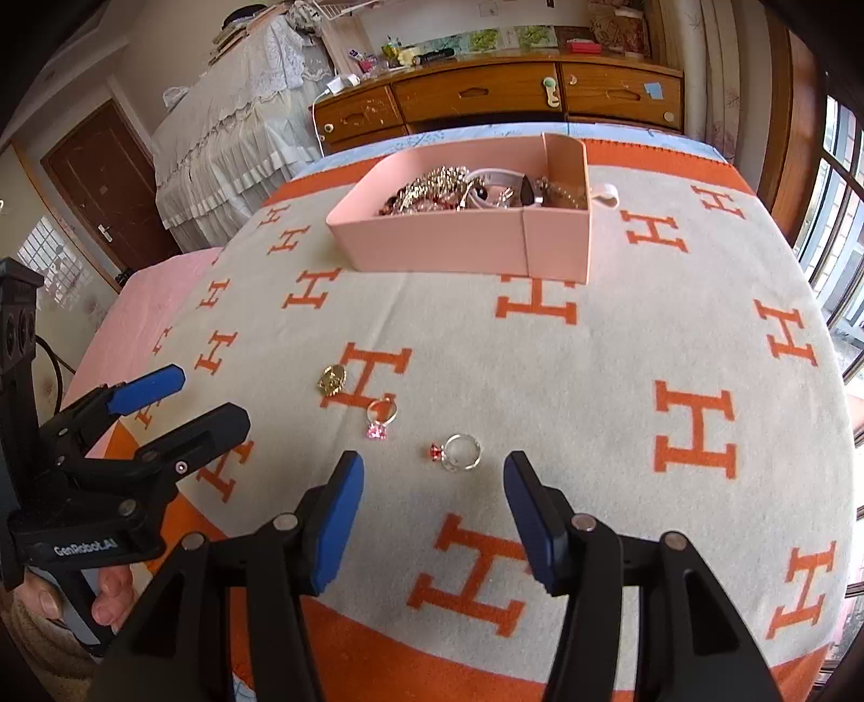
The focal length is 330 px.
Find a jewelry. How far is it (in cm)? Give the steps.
Location: (436, 452)
Edges: (429, 455), (481, 450)
Size in pixels = √((481 - 429)² + (455 - 450)²) = 52 px
Physical size ≈ 2.3 cm
Depth = focal length · physical size / size in pixels = 330 · 2.3 / 52 = 14.6 cm
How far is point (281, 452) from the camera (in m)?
0.171
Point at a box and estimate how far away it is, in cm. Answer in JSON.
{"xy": [535, 242], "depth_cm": 16.3}
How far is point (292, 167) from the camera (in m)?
0.994
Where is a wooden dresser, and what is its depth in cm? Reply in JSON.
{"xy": [391, 115], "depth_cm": 80.8}
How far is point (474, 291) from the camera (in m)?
0.193
